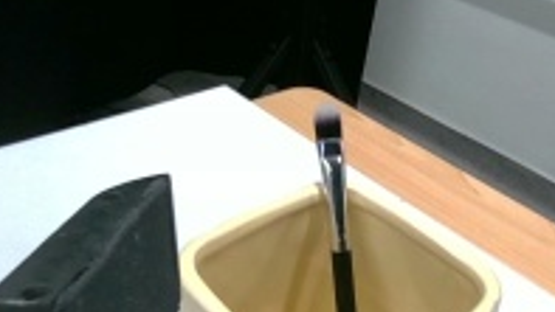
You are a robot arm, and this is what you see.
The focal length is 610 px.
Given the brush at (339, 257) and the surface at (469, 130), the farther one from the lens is the surface at (469, 130).
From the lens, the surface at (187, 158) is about 43.6 cm away.
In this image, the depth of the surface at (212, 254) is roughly 19.9 cm.
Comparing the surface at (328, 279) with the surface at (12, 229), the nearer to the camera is the surface at (328, 279).
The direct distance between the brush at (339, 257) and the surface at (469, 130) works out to 146.8 cm.
